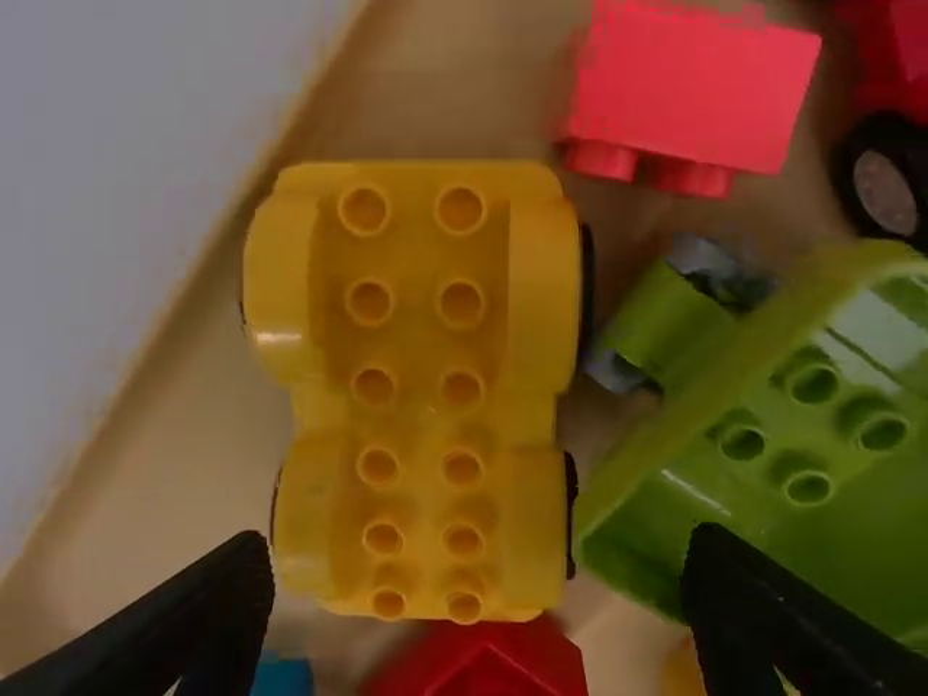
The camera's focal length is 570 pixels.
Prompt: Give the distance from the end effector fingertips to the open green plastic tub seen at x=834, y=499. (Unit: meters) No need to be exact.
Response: The separation between the fingertips and the open green plastic tub seen at x=834, y=499 measures 0.06 meters.

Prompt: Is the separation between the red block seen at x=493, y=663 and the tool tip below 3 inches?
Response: Yes

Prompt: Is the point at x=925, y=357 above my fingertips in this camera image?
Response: Yes.

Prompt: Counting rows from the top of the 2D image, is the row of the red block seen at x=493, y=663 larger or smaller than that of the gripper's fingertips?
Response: The row number is larger for the red block seen at x=493, y=663.

